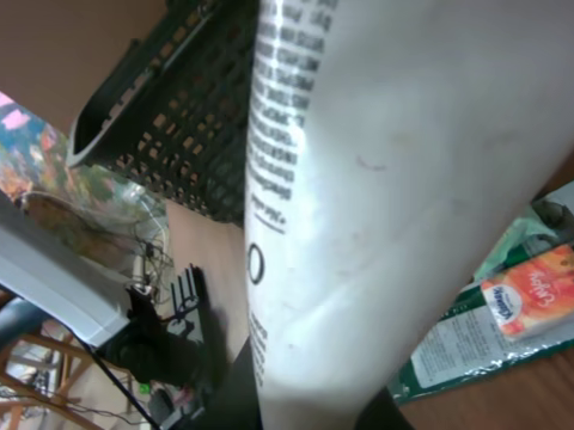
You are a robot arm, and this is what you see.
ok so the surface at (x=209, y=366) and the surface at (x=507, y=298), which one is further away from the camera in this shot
The surface at (x=209, y=366).

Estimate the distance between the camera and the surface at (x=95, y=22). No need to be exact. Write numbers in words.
Eighty-two centimetres.

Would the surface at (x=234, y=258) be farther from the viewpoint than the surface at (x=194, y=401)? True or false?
True.

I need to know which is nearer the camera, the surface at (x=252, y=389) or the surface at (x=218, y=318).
The surface at (x=252, y=389).

